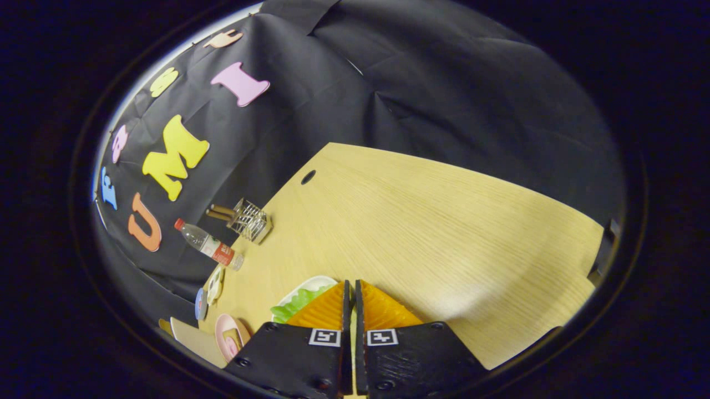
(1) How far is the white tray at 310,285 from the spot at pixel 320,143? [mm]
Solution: 696
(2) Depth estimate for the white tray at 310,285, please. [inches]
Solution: 7.4
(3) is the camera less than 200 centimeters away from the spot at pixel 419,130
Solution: Yes.
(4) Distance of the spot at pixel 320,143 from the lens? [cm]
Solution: 73.7
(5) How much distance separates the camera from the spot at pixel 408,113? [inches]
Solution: 25.5
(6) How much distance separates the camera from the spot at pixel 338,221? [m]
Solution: 0.272
